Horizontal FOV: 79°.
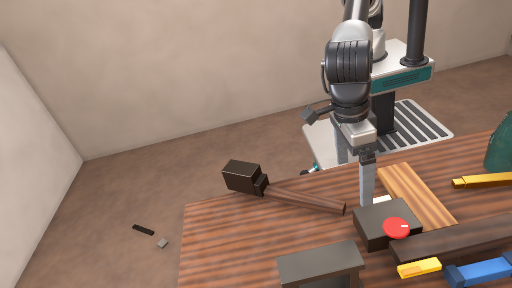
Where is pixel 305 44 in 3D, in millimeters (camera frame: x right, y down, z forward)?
(396, -795, 2475)

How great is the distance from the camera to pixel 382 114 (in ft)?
4.165

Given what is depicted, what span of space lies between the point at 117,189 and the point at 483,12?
3.236 metres

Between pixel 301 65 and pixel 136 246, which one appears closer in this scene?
pixel 136 246

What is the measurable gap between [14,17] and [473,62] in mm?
3645

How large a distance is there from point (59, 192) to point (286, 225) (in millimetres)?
2294

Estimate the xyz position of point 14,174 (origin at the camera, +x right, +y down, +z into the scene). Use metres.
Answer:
(-1.588, 0.201, 2.036)

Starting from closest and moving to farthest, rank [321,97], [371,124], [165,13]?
1. [371,124]
2. [165,13]
3. [321,97]

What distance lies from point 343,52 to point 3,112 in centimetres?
241.5

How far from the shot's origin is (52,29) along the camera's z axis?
219.1 cm

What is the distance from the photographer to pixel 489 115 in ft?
7.035

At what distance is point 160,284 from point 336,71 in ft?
5.097

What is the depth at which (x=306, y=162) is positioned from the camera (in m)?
2.163

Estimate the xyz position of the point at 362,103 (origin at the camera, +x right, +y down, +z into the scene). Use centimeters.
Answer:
(18.9, -7.2, 55.1)

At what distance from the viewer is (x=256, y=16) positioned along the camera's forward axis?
7.578 ft

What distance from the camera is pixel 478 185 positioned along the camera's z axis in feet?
2.471

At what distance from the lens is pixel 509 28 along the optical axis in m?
2.612

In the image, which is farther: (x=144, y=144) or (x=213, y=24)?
(x=144, y=144)

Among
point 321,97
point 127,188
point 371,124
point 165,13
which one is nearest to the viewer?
point 371,124

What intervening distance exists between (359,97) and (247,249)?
0.455 m

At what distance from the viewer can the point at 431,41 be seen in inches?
102.03

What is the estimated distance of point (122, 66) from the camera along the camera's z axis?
7.861 feet

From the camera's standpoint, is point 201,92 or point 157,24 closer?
point 157,24
